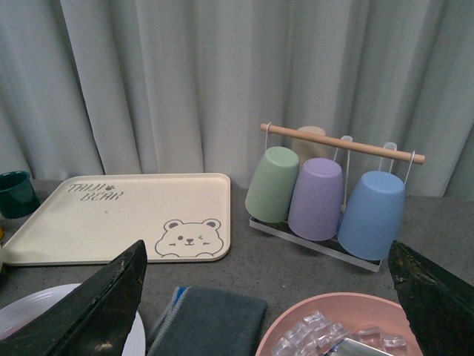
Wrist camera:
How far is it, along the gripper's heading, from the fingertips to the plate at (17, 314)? Around 15.7 centimeters to go.
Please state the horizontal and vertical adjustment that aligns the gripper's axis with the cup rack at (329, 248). Move the gripper 14.1 centimeters right and 26.2 centimeters down.
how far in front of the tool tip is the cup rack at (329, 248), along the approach 28.4 centimeters forward.
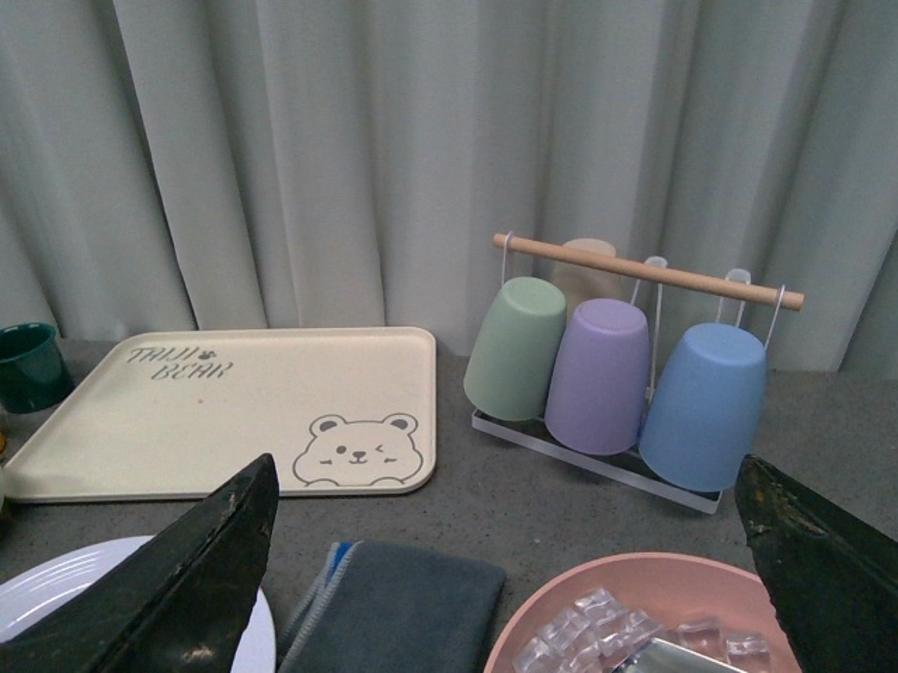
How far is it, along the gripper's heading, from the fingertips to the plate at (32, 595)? Around 15.8 centimeters to go.
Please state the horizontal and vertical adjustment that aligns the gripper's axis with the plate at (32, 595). Move the gripper 28.6 centimeters left and 26.0 centimeters down.
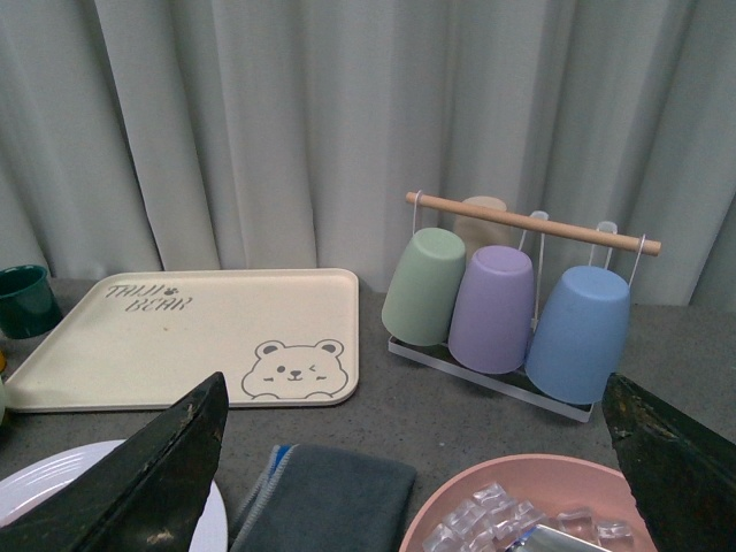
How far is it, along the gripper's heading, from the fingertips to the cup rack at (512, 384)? Around 28.4 centimeters to go.
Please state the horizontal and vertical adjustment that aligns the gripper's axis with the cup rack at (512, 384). Move the gripper 14.1 centimeters right and 26.2 centimeters down.
